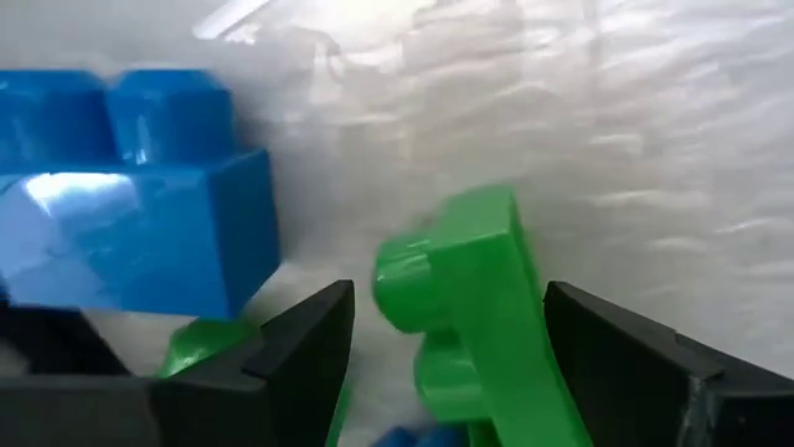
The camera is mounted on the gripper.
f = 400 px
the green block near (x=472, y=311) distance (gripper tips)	1.0 inches.
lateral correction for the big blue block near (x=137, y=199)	Left.
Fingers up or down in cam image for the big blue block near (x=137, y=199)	Up.
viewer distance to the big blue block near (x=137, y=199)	3.3 inches.
